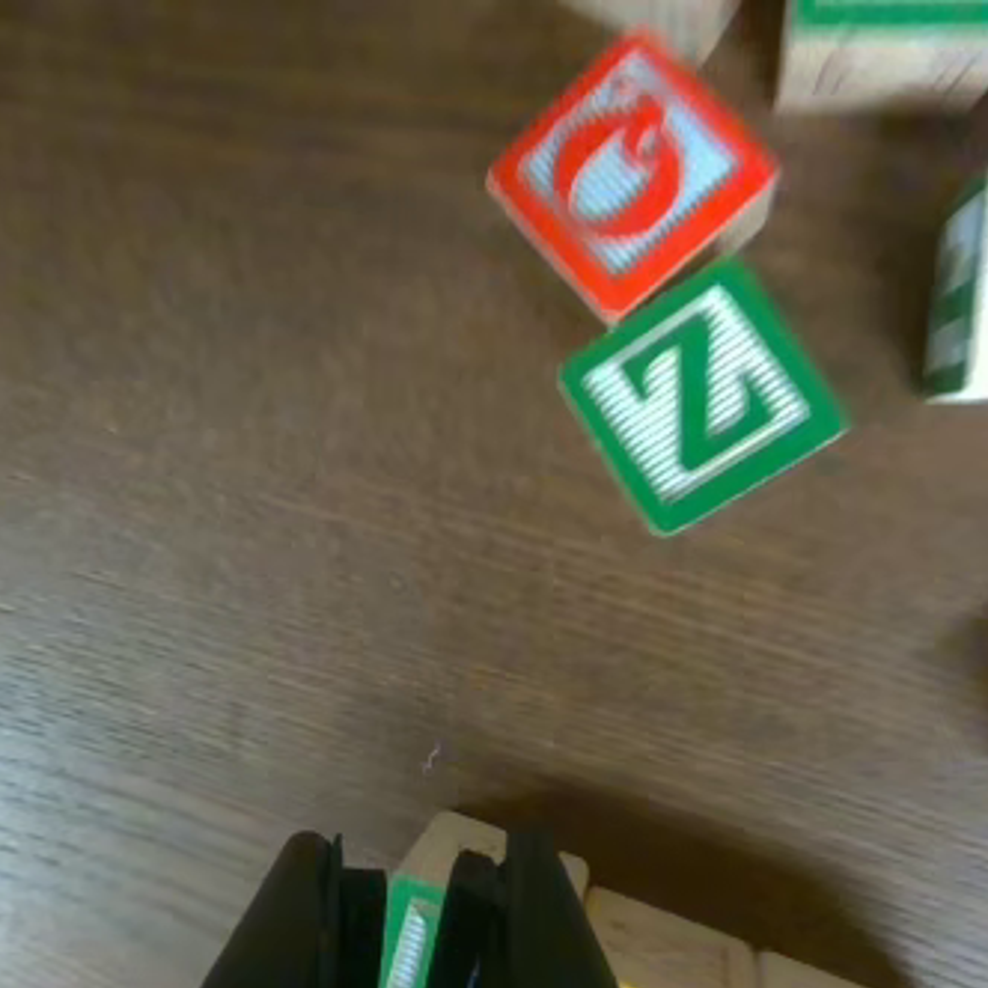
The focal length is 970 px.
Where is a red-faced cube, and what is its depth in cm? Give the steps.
Position in the image: (632, 183)
Endpoints: (555, 104), (703, 252)
Span in pixels = √((703 − 555)² + (252 − 104)²) = 209 px
True span ≈ 3.1 cm
Distance = focal length × true span ÷ span in pixels = 970 × 3.1 ÷ 209 = 14.4 cm
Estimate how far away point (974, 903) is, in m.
0.158
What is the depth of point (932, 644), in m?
0.157
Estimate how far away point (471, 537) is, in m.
0.182
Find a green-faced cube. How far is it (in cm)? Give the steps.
Position in the image: (703, 403)
Endpoints: (607, 461), (793, 337)
Span in pixels = √((793 − 607)² + (461 − 337)²) = 224 px
True span ≈ 3.0 cm
Distance = focal length × true span ÷ span in pixels = 970 × 3.0 ÷ 224 = 13.0 cm
